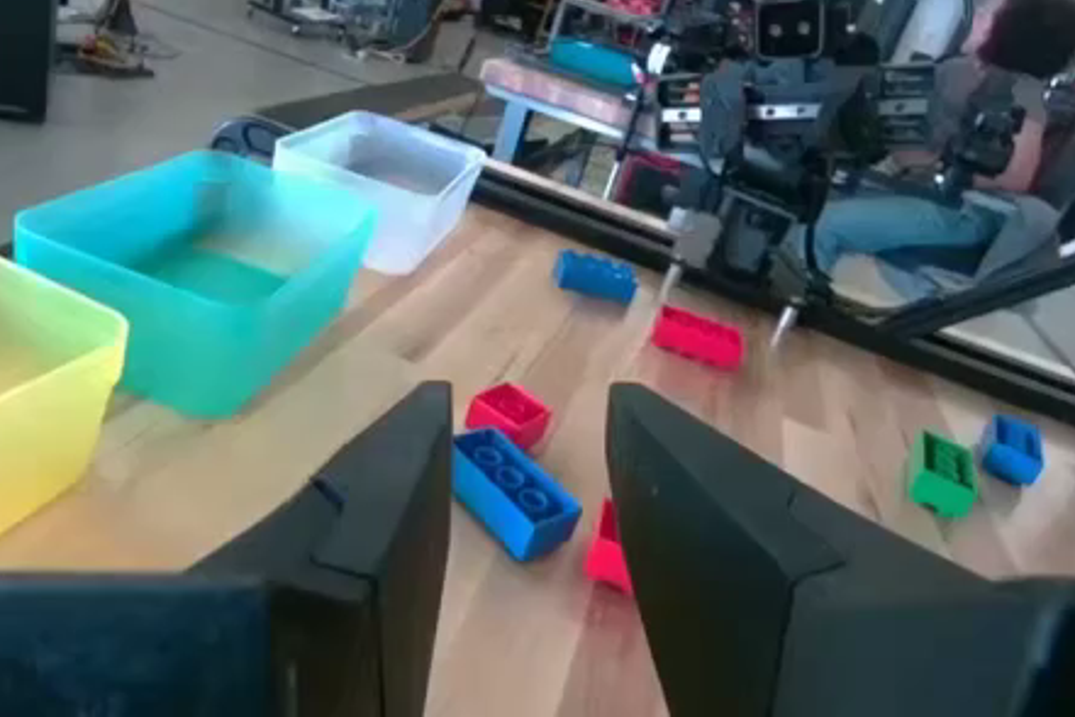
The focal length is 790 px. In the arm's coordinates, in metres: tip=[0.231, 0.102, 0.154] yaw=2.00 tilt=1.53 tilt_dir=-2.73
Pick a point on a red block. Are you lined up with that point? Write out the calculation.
Red block: pixel (505, 408)
Spot straight below the gripper: below the image
Gap right in the image ≈ 0.047 m
Gap up in the image ≈ 0.258 m
Image right, in the arm's axes = (cos(yaw), sin(yaw)) = (cos(2.00), sin(2.00)) = (-0.416, 0.909)
Image up, in the arm's axes = (-sin(yaw), cos(yaw)) = (-0.909, -0.416)
Move = gap right × image right + gap up × image up = 0.047 × (-0.416, 0.909) + 0.258 × (-0.909, -0.416) = (-0.254, -0.065) m
New position = tip + move = (0.231, 0.102) + (-0.254, -0.065) = (-0.023, 0.037) m
Length of the move = √((-0.254)² + (-0.065)²) = 0.262 m
Lined up (within 0.02 m)? 0.262 ≥ 0.02, so no
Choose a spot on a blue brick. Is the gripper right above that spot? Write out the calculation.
Blue brick: pixel (510, 496)
Spot straight below the gripper: below the image
Gap right in the image ≈ 0.046 m
Gap up in the image ≈ 0.187 m
Image right, in the arm's axes = (cos(yaw), sin(yaw)) = (cos(2.00), sin(2.00)) = (-0.416, 0.909)
Image up, in the arm's axes = (-sin(yaw), cos(yaw)) = (-0.909, -0.416)
Move = gap right × image right + gap up × image up = 0.046 × (-0.416, 0.909) + 0.187 × (-0.909, -0.416) = (-0.189, -0.036) m
New position = tip + move = (0.231, 0.102) + (-0.189, -0.036) = (0.042, 0.066) m
Length of the move = √((-0.189)² + (-0.036)²) = 0.192 m
Lined up (within 0.02 m)? 0.192 ≥ 0.02, so no
